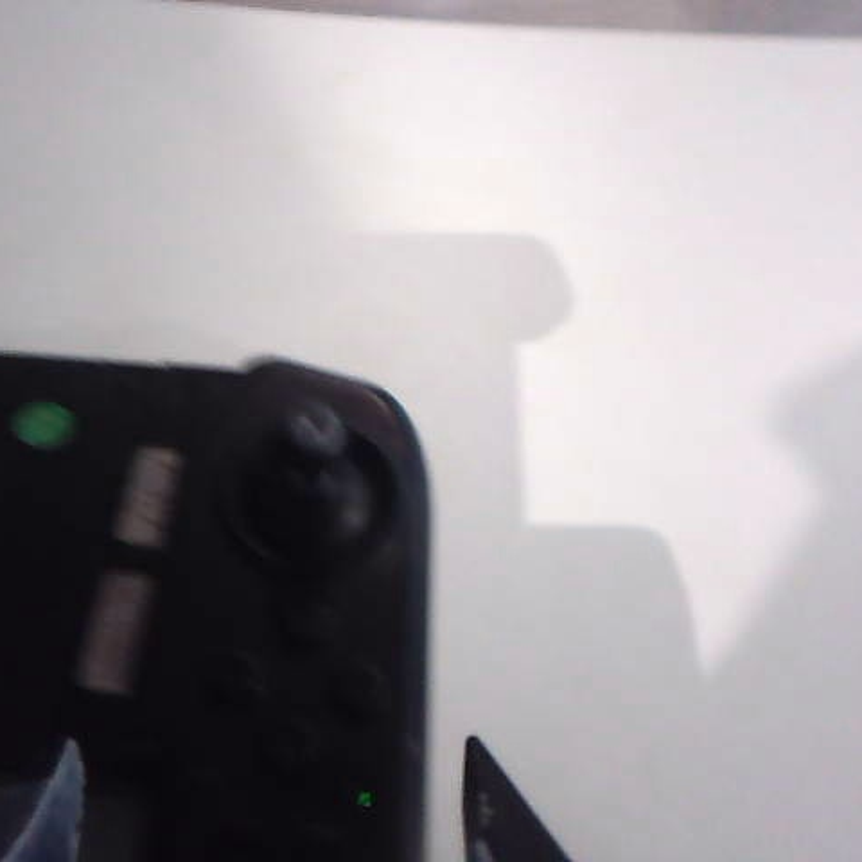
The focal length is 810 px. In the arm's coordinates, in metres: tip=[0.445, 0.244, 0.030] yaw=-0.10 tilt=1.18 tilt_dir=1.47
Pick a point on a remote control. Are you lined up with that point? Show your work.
Remote control: pixel (157, 564)
Spot straight below the gripper: (282, 788)
Error right in the image ≈ -0.024 m
Error up in the image ≈ 0.036 m
Image right, in the arm's axes = (cos(yaw), sin(yaw)) = (cos(-0.10), sin(-0.10)) = (0.995, -0.100)
Image up, in the arm's axes = (-sin(yaw), cos(yaw)) = (0.100, 0.995)
Move = error right × image right + error up × image up = -0.024 × (0.995, -0.100) + 0.036 × (0.100, 0.995) = (-0.020, 0.038) m
Goal = tip + move = (0.445, 0.244) + (-0.020, 0.038) = (0.425, 0.282) m
Length of the move = √((-0.020)² + 0.038²) = 0.043 m
Lined up (within 0.02 m)? 0.043 ≥ 0.02, so no
